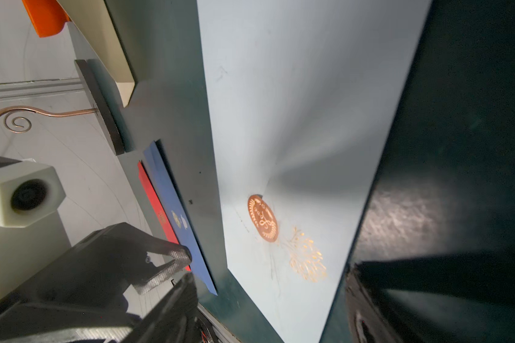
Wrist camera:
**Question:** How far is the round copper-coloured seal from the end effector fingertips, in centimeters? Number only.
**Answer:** 4.5

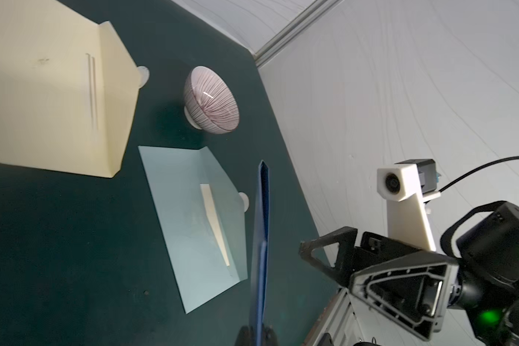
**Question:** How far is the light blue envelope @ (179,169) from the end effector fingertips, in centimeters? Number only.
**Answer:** 38.6

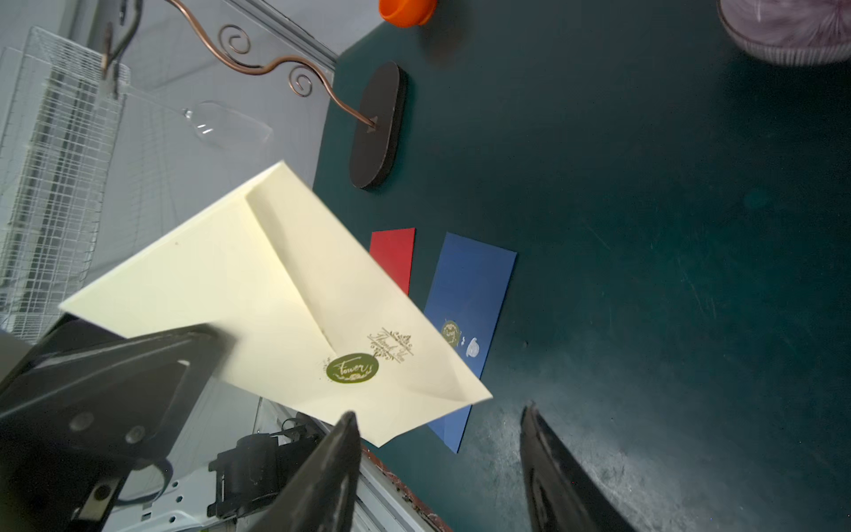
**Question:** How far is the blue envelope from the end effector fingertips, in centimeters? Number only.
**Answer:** 27.2

